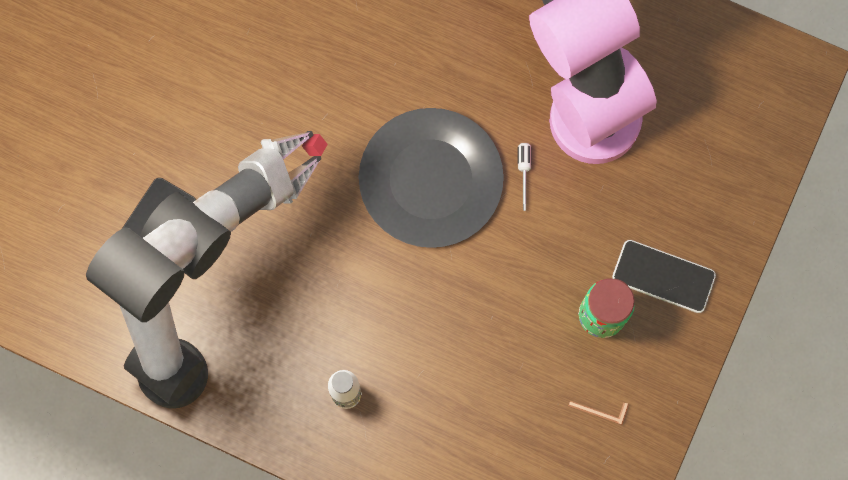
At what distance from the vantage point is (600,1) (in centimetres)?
211.9

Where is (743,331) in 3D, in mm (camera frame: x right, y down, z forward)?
(667, 191, 3179)

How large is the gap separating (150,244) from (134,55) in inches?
27.22

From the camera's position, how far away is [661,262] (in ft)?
7.628

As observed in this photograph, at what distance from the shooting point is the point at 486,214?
7.657 feet

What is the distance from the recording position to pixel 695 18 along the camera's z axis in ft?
7.953

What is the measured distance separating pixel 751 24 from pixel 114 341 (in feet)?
3.651

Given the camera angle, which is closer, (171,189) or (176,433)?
(171,189)

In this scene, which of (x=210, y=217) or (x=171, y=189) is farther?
(x=171, y=189)

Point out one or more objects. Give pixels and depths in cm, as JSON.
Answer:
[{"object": "hex key", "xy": [602, 414], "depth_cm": 227.3}, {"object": "phone", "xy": [664, 276], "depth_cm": 232.0}]

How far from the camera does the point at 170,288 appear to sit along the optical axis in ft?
5.862

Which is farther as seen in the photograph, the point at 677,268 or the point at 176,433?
the point at 176,433

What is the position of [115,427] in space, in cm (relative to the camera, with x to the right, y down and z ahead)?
(-63.3, 38.5, 312.6)

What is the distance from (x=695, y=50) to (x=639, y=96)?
9.18 inches

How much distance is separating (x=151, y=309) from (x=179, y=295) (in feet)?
1.791

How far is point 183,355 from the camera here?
217.0cm

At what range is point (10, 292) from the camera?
2317 millimetres

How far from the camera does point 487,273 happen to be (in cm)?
232.8
